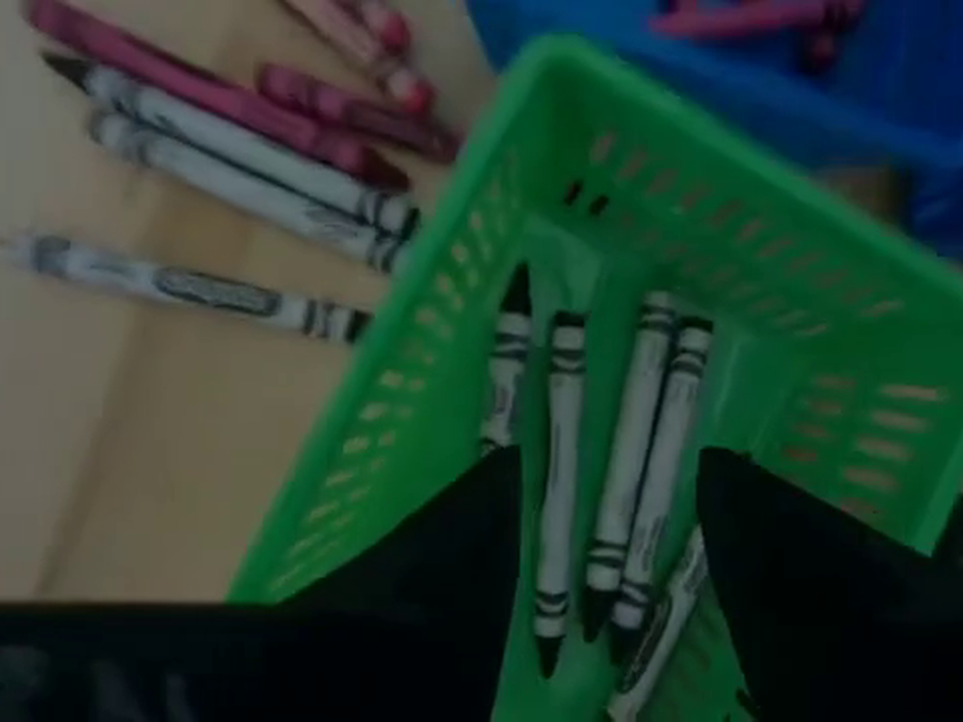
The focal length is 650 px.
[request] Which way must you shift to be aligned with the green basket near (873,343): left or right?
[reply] right
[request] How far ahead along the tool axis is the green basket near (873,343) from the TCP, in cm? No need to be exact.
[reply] about 5 cm
